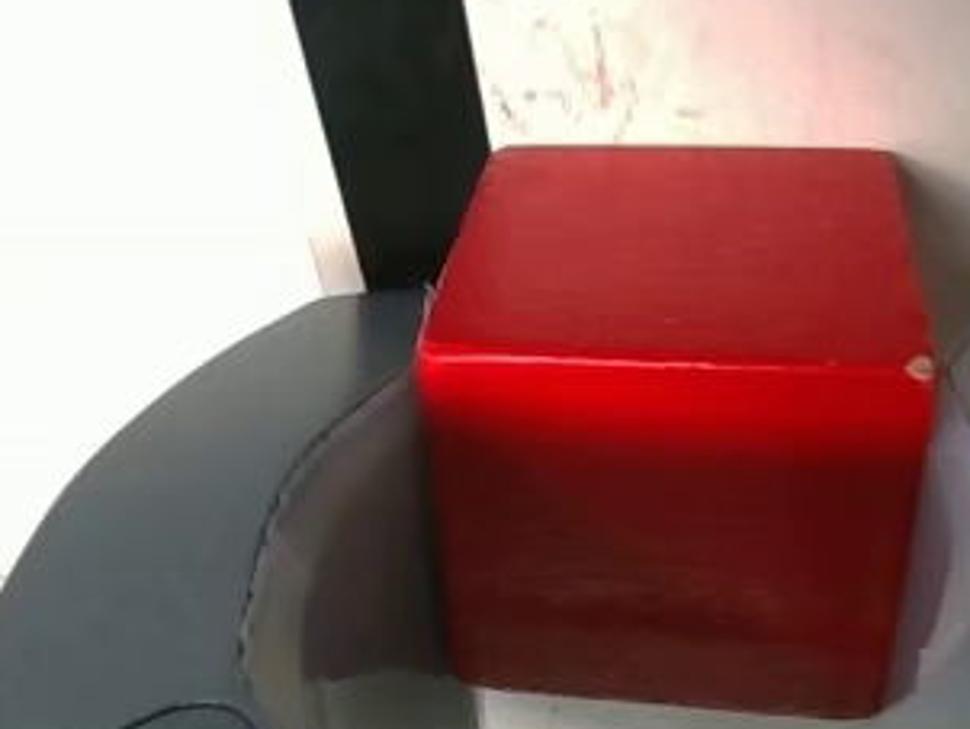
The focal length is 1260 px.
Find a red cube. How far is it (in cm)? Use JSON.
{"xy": [676, 345], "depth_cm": 9.8}
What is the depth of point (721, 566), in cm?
10.4
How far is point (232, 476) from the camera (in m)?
0.093
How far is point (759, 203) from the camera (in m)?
0.115
